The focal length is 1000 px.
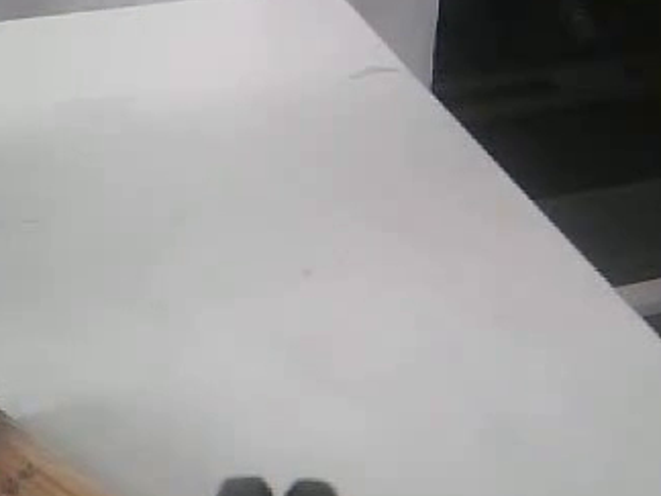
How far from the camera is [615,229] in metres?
1.406

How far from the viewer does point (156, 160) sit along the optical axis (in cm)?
53.5

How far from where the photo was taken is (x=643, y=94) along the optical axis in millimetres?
1721

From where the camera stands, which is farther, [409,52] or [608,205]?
[608,205]

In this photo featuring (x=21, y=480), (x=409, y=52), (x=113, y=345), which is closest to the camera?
(x=21, y=480)

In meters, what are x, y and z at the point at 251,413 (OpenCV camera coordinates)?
(-0.030, 0.063, 0.381)

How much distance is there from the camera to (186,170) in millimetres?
526

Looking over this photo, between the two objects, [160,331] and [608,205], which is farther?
[608,205]

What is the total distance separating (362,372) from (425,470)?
0.180 feet

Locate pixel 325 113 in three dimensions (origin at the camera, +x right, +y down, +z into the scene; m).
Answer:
(-0.003, -0.077, 0.578)

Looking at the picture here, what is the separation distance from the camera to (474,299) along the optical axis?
1.452ft

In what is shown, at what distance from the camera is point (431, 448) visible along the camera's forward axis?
370 mm

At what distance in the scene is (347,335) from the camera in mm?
420

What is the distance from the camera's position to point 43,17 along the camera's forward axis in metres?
0.703

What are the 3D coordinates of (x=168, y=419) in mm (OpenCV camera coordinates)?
(-61, 65, 376)

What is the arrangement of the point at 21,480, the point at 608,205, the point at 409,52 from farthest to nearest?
the point at 608,205 > the point at 409,52 > the point at 21,480

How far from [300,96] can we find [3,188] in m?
0.182

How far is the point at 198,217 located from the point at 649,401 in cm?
22.2

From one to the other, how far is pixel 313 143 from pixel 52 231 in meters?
0.152

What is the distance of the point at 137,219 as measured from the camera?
0.487 metres

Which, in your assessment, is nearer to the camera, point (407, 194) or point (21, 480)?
point (21, 480)

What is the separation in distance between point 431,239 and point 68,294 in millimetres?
170

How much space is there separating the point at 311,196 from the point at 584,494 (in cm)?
21.2
